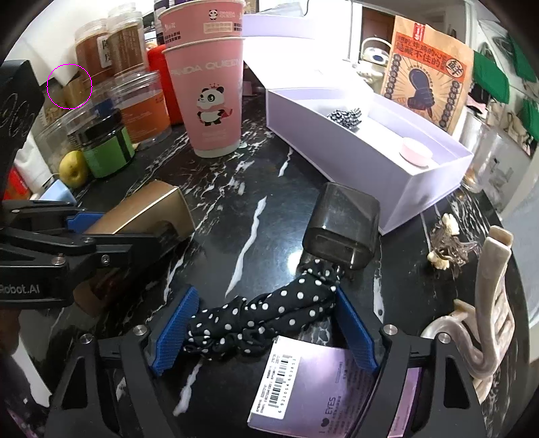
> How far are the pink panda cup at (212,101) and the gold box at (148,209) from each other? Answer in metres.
0.126 metres
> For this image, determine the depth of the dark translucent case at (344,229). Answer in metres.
0.108 metres
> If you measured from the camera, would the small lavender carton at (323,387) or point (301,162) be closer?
the small lavender carton at (323,387)
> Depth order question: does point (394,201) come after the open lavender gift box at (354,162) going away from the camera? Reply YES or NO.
NO
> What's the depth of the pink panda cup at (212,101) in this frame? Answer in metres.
0.166 metres
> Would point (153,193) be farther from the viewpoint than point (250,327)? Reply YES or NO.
YES
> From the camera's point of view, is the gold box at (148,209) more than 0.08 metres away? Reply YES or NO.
YES
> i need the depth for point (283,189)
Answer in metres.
0.184 metres
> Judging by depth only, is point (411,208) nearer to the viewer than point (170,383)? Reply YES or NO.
NO
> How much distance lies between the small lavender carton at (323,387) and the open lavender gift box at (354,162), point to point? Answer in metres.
0.157 metres
